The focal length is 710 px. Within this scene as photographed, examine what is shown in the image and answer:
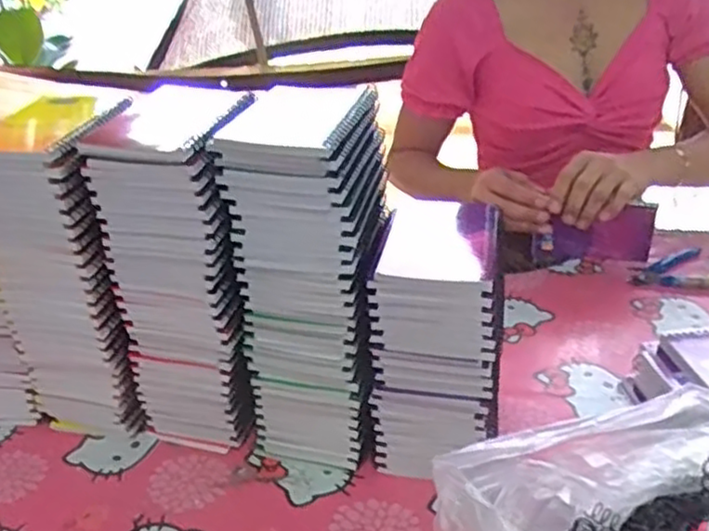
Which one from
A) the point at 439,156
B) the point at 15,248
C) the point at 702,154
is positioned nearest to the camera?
the point at 15,248

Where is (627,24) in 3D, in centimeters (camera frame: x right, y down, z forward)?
(36.5, -32.3, 97.7)

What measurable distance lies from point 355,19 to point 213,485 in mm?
1187

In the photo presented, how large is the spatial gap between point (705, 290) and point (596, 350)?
0.585 ft

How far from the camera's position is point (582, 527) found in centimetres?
42.6

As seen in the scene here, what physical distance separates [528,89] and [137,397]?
685 millimetres

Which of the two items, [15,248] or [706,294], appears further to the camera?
[706,294]

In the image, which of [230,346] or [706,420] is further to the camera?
[230,346]

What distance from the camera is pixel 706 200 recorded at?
1512 millimetres

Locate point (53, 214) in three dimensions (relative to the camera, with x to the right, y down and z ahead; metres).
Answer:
(-0.212, -0.036, 0.486)

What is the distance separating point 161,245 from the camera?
1.666 feet

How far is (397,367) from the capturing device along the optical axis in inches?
21.41

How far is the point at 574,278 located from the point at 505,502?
0.492 meters

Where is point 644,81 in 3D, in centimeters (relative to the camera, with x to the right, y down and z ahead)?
(39.4, -25.2, 99.5)

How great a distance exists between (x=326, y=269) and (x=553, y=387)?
290 millimetres

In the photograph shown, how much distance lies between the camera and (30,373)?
0.614 meters

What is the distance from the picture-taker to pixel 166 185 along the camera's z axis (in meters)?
0.477

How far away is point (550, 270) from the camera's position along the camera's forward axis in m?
0.872

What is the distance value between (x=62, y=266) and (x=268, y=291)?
6.03 inches

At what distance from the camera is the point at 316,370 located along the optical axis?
21.72 inches

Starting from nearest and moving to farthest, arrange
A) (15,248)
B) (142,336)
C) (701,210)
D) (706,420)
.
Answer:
1. (706,420)
2. (15,248)
3. (142,336)
4. (701,210)

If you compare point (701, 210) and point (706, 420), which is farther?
point (701, 210)

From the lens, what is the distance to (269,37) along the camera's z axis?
1548mm
